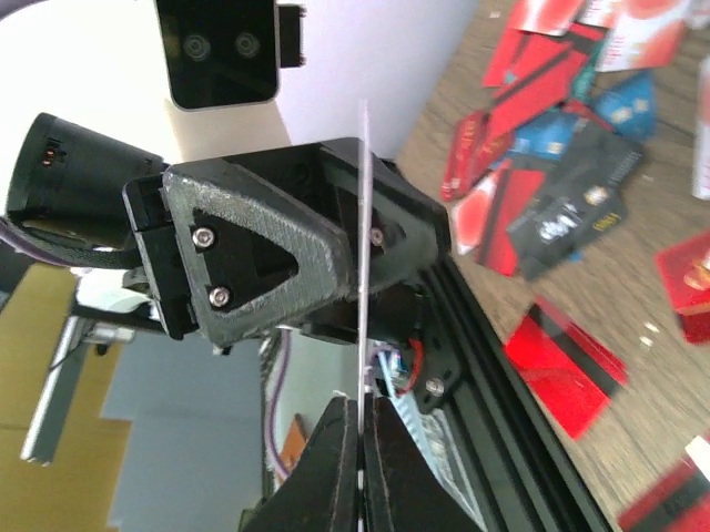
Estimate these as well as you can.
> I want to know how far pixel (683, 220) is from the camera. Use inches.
Roughly 9.4 inches.
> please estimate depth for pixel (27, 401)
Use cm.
Looks like 296.4 centimetres.
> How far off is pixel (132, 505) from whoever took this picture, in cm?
290.1 centimetres.
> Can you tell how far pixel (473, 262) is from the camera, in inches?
It's 15.6 inches away.
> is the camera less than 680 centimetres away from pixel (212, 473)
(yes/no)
yes
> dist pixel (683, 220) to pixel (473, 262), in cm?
That's roughly 17.6 centimetres.
